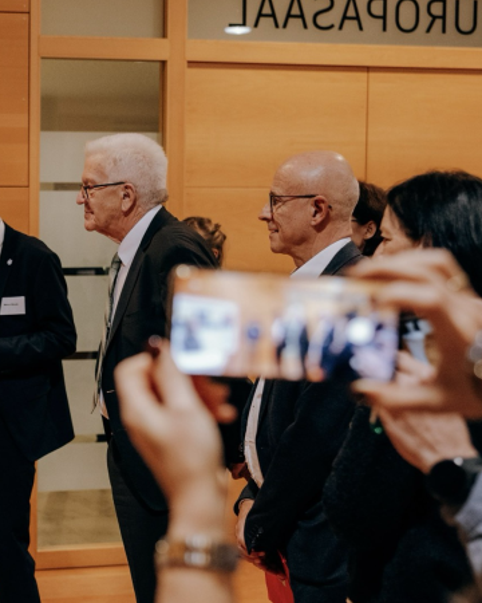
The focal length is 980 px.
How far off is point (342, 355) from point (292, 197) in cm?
188

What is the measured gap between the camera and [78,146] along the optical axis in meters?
4.95

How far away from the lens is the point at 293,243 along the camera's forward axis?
2.80 metres

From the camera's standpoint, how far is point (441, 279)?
0.93 meters

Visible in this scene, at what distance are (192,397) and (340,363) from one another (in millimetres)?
180

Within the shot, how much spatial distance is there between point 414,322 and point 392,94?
4.35m

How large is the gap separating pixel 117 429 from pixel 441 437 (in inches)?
81.0

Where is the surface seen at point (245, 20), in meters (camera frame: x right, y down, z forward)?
(0.02, -1.46, 5.09)

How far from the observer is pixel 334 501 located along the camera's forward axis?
5.39 feet

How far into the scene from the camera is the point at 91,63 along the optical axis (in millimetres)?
4924

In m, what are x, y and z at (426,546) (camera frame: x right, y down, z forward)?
(0.30, 0.39, 1.57)

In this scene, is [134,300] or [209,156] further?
[209,156]

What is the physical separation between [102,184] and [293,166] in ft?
2.92

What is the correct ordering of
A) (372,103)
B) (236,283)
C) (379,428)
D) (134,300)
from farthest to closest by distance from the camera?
(372,103) > (134,300) > (379,428) > (236,283)

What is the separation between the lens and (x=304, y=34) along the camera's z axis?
5.17 meters

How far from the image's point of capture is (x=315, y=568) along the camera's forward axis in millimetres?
2302

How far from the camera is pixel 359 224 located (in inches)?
146

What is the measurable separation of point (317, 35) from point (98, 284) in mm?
1754

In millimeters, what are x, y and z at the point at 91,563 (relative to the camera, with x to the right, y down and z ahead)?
(-752, 1317, 4924)

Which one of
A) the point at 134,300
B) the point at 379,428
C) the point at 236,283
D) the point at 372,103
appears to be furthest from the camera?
the point at 372,103

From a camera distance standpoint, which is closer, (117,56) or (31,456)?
(31,456)

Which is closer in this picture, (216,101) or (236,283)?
(236,283)

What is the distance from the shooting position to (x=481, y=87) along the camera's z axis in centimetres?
539
